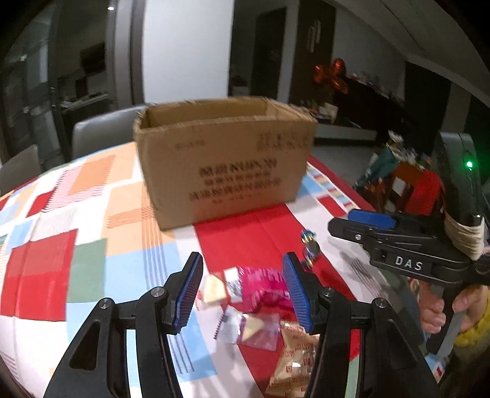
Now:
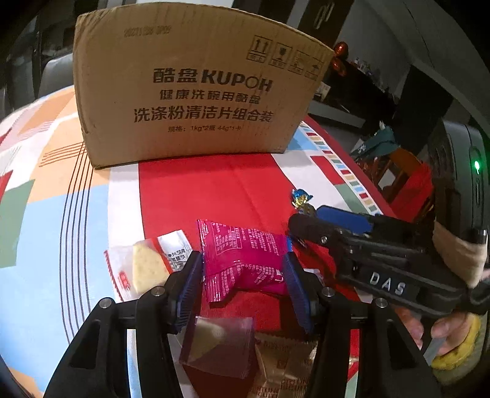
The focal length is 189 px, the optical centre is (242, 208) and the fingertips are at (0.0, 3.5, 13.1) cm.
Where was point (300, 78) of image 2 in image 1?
[296, 150]
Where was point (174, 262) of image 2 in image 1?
[231, 288]
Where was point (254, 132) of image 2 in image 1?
[270, 193]
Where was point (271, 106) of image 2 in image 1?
[279, 174]
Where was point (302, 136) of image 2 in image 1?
[310, 180]
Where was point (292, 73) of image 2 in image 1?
[289, 150]
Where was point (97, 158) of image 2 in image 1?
[164, 224]
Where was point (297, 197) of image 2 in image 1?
[306, 236]
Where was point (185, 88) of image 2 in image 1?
[220, 177]
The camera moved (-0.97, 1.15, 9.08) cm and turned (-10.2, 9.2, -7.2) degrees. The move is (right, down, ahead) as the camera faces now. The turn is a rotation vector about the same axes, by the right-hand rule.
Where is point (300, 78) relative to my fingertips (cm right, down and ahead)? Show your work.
Match in image 1: (296, 150)
Lens distortion: too large to triangulate
Depth by eye ≈ 14.7 cm
Right of the camera ≈ 5.7 cm
Down from the camera ≈ -12.7 cm
From the fingertips = (right, down, depth) - fingertips = (5.7, -12.7, 14.7) - (0.0, 3.5, 13.1) = (5.7, -16.2, 1.6) cm
Is that point where the fingertips would close? no
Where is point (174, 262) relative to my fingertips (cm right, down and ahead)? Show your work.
Match in image 1: (231, 288)
Lens distortion: too large to triangulate
Depth by eye ≈ 11.6 cm
Right of the camera ≈ -4.5 cm
Down from the camera ≈ 3.6 cm
From the fingertips = (right, down, depth) - fingertips = (-4.5, 3.6, 11.6) - (0.0, 3.5, 13.1) = (-4.5, 0.1, -1.5) cm
Is that point where the fingertips would close? maybe
